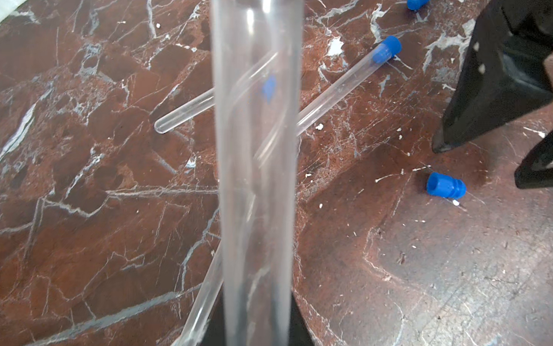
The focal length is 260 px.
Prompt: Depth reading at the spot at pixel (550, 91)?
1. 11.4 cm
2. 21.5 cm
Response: 1. 11.4 cm

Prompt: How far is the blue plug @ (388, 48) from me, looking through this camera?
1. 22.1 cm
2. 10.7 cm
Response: 1. 22.1 cm

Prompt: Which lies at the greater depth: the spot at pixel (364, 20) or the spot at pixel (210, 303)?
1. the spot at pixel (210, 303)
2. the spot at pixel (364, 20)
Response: 2. the spot at pixel (364, 20)

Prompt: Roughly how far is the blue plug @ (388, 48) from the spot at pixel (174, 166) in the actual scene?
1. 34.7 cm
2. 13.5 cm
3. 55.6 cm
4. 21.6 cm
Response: 4. 21.6 cm

